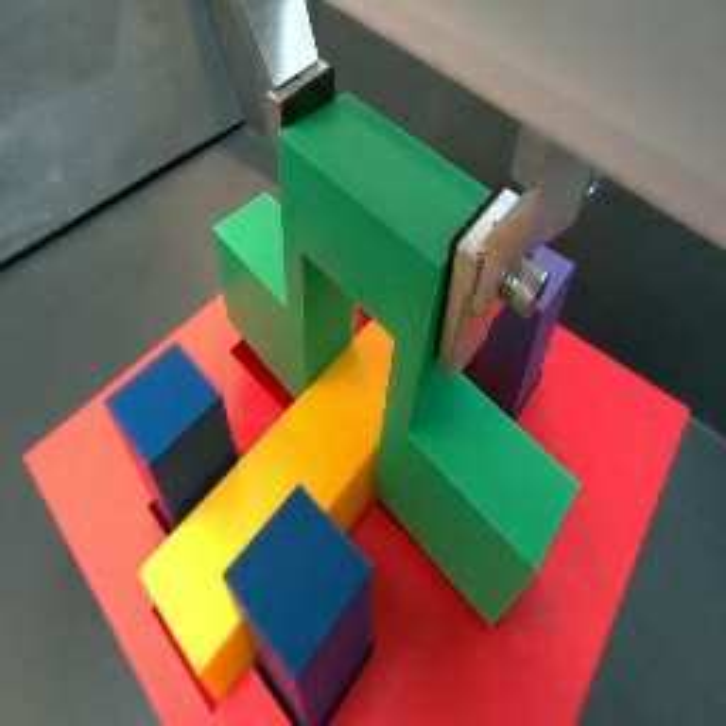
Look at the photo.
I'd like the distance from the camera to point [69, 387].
about 298 mm
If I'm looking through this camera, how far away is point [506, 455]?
about 143 mm
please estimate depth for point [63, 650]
about 213 mm
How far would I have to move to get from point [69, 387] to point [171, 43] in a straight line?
about 301 mm
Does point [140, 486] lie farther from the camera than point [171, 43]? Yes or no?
no
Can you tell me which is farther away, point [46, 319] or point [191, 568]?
point [46, 319]
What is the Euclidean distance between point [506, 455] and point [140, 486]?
about 157 mm
